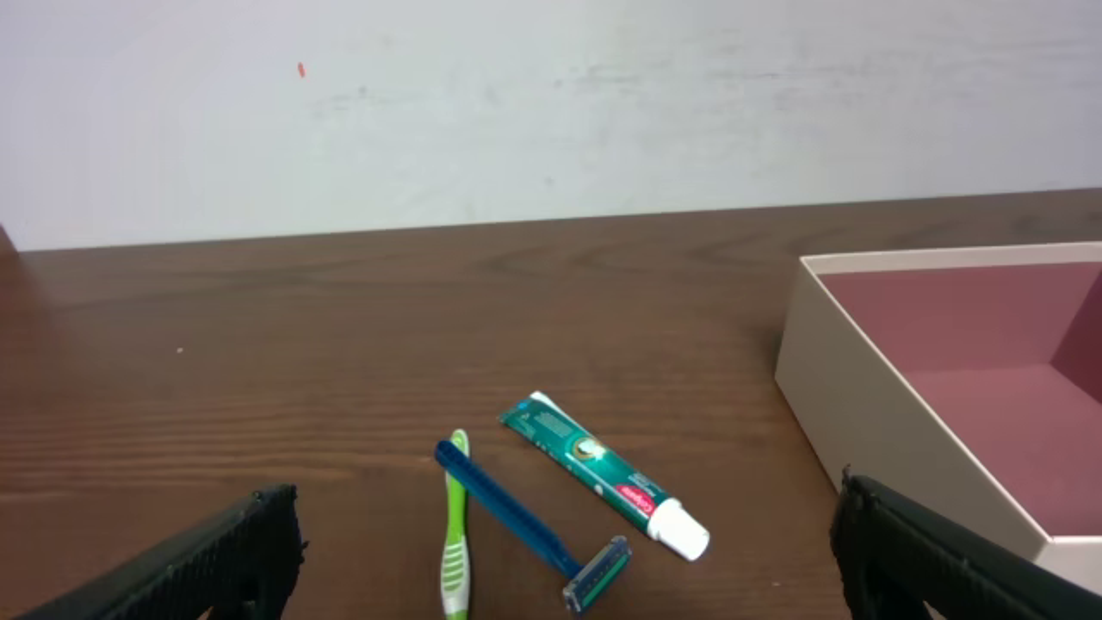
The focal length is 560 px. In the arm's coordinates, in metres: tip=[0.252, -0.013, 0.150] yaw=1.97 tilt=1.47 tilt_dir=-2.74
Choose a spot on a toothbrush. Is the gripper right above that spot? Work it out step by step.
Toothbrush: at (458, 551)
Spot straight below the gripper: below the image
Error right in the image ~ -0.047 m
Error up in the image ~ 0.095 m
Image right, in the arm's axes = (cos(yaw), sin(yaw)) = (cos(1.97), sin(1.97)) = (-0.389, 0.921)
Image up, in the arm's axes = (-sin(yaw), cos(yaw)) = (-0.921, -0.389)
Move = error right * image right + error up * image up = -0.047 * (-0.389, 0.921) + 0.095 * (-0.921, -0.389) = (-0.069, -0.080) m
Target = tip + move = (0.252, -0.013) + (-0.069, -0.080) = (0.183, -0.093) m
Distance to move = sqrt((-0.069)**2 + (-0.080)**2) = 0.106 m
Lined up (within 0.02 m)? 0.106 >= 0.02, so no
